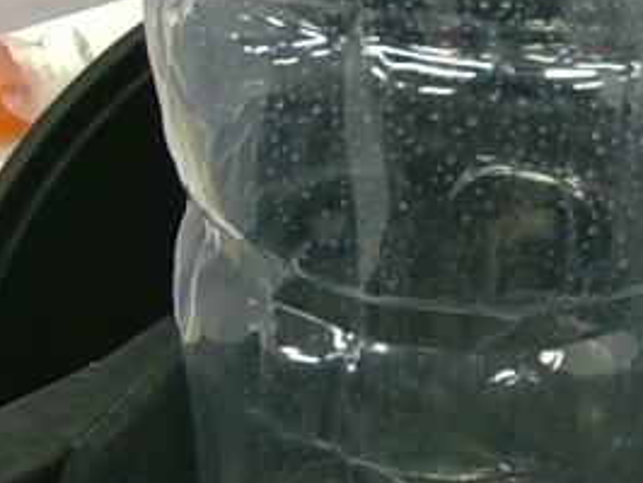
How far is the point at (78,435) away from the point at (158,146)? Answer in metres. Answer: 0.184 m.
I'd like the distance from the camera to the point at (85,15). Answer in metres. Answer: 0.593 m.
What's the distance from my viewpoint to the point at (78,435)? Answer in metres. Answer: 0.092 m.
Tell me the distance from the camera to the point at (158,146). Answer in metres. Answer: 0.269 m.
